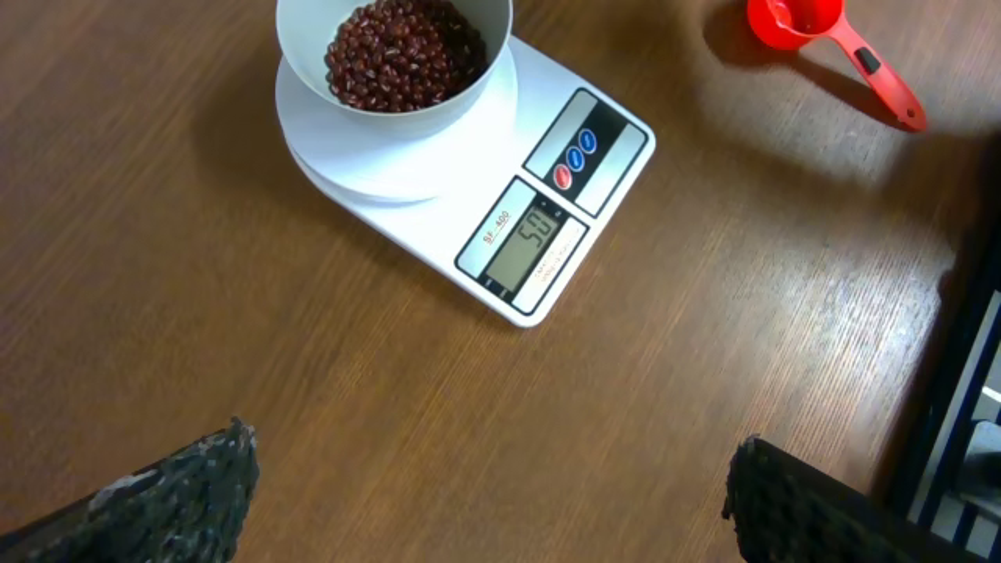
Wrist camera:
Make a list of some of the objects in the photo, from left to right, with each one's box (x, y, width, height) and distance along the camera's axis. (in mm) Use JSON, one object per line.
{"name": "white digital kitchen scale", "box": [275, 38, 380, 289], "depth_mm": 305}
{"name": "black metal rack", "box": [887, 221, 114, 342], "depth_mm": 298}

